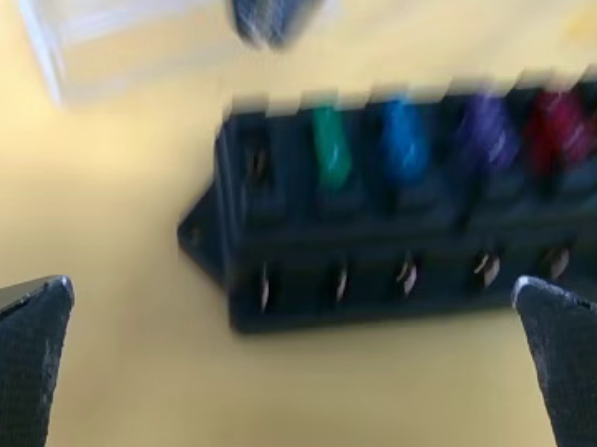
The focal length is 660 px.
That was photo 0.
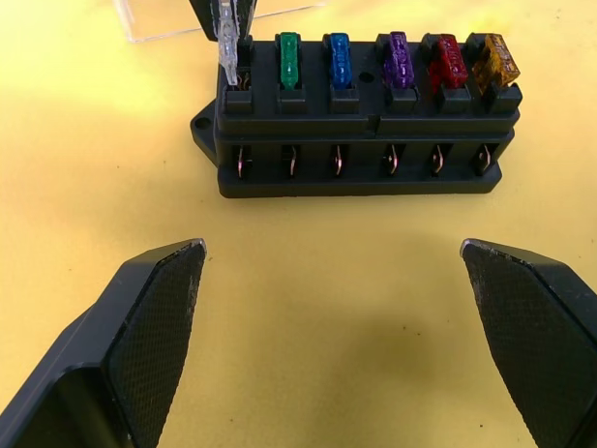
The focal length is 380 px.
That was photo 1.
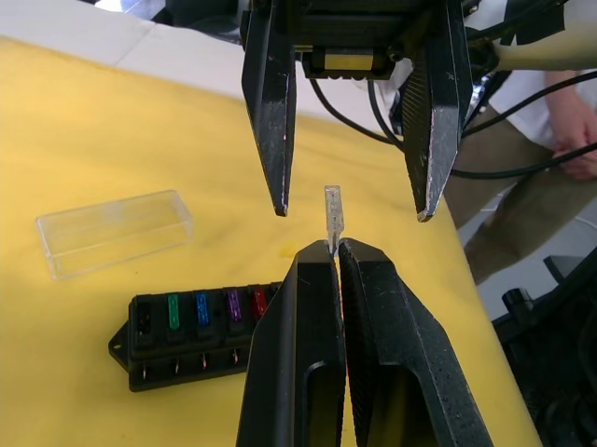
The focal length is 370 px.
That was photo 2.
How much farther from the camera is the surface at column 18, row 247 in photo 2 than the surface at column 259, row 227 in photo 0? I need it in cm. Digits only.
11.2
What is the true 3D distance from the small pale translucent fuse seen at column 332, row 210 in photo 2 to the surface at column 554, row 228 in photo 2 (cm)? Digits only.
101.9
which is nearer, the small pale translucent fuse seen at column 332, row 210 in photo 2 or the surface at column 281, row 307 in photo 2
surface at column 281, row 307 in photo 2
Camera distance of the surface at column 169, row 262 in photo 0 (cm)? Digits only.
16.3
